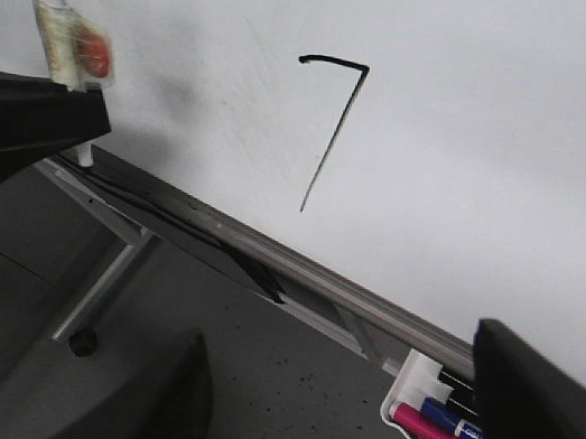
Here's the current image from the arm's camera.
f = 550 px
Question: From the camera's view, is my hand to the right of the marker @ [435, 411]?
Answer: nope

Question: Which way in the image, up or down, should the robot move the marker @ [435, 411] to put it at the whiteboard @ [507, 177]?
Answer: up

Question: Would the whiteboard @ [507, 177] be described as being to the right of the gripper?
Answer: yep

